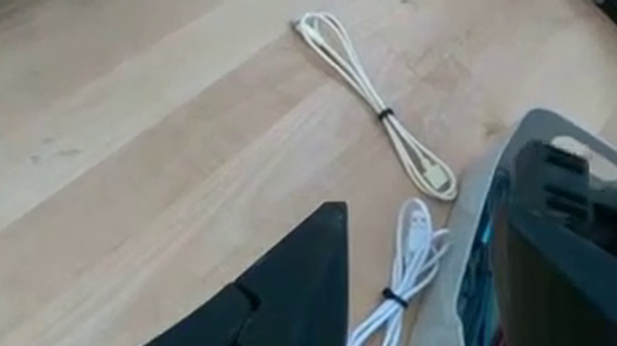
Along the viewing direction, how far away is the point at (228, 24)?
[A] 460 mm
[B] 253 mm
[A]
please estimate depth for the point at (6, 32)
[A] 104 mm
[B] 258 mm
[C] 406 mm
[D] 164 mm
[C]
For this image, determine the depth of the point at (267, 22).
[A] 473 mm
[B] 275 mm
[A]
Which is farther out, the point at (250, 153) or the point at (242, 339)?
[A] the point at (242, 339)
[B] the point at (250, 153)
[B]
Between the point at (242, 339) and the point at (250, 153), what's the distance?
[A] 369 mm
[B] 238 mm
[A]
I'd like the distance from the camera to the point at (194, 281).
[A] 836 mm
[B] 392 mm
[B]
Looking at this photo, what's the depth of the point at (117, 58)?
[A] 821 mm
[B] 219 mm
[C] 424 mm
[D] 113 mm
[C]
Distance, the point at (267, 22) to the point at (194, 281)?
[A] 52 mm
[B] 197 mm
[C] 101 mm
[B]
